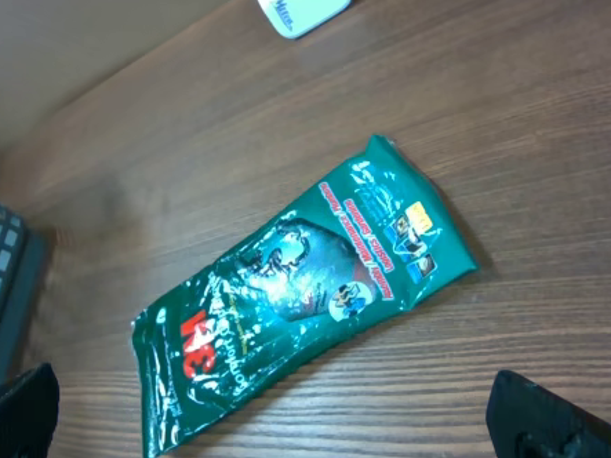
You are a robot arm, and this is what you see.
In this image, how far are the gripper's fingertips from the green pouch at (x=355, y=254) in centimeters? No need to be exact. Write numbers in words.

Twenty-four centimetres

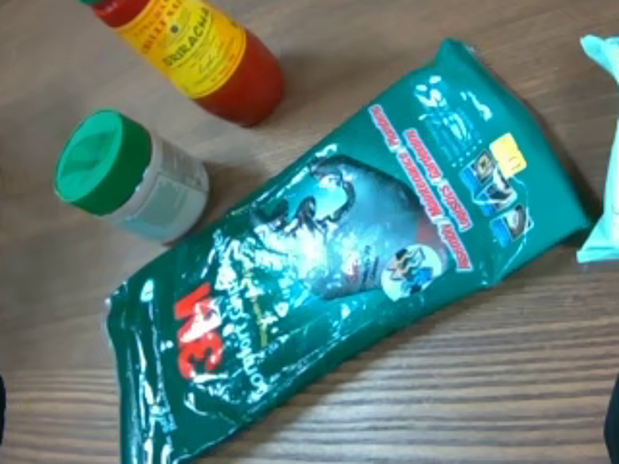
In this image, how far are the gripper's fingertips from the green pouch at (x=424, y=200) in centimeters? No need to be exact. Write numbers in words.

Twenty-three centimetres

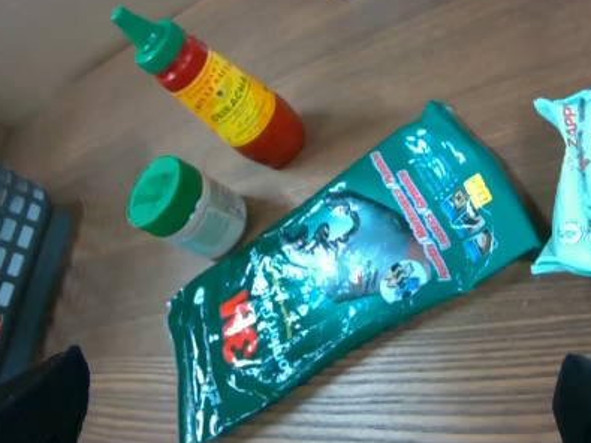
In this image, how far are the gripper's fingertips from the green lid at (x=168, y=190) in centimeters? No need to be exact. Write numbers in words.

Thirty-one centimetres

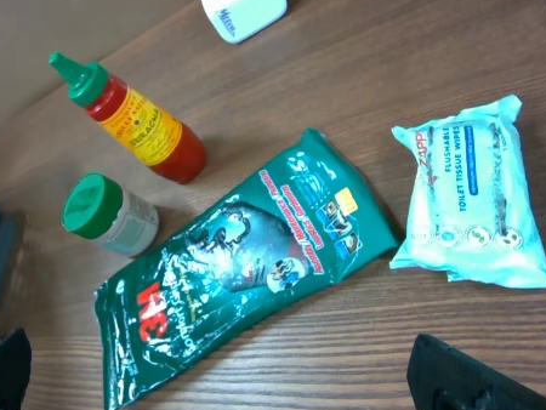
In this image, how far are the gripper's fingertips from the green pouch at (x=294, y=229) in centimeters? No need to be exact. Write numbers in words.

Twenty-three centimetres

